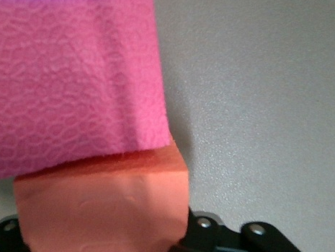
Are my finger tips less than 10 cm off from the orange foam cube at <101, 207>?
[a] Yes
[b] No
[a]
